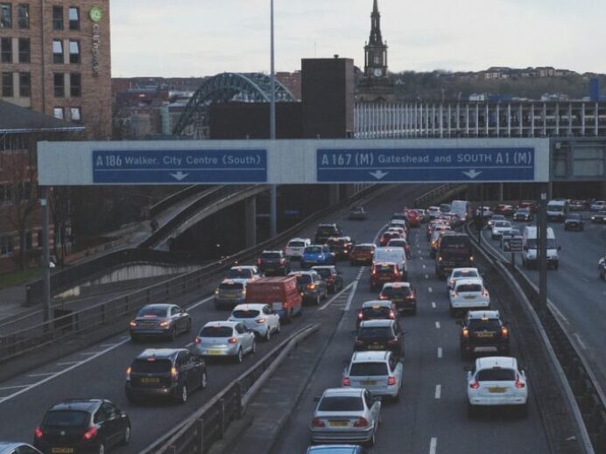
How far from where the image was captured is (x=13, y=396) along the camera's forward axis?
33003mm

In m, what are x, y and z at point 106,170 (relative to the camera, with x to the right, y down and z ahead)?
(-7.69, -2.23, 48.10)

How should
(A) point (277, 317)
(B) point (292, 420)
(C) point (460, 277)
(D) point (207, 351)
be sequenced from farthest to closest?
(C) point (460, 277) > (A) point (277, 317) > (D) point (207, 351) > (B) point (292, 420)

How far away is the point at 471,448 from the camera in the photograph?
87.7ft

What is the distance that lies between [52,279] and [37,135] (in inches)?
596

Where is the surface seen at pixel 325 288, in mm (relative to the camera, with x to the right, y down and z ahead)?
(1047, 2874, 57625)

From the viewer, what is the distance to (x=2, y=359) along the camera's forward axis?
37503mm

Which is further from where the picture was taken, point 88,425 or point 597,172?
point 597,172

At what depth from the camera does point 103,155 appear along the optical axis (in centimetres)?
4797

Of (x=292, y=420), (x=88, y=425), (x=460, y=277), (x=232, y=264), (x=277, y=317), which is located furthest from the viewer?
(x=232, y=264)

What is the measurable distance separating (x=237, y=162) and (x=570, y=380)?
19424 millimetres

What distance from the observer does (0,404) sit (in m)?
31.9

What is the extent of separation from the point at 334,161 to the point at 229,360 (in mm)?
11294

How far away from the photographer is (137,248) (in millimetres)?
73629

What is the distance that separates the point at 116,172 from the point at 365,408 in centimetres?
2409

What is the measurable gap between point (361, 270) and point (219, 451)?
4643 centimetres

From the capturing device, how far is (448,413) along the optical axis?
30.7 m

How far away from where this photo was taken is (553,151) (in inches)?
1813

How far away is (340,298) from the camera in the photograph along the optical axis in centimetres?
5762

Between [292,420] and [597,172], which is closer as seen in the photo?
[292,420]

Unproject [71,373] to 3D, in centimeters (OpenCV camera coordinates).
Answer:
(-691, 439, 3666)

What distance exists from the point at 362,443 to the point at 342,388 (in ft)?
4.81

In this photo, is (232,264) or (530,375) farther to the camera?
(232,264)
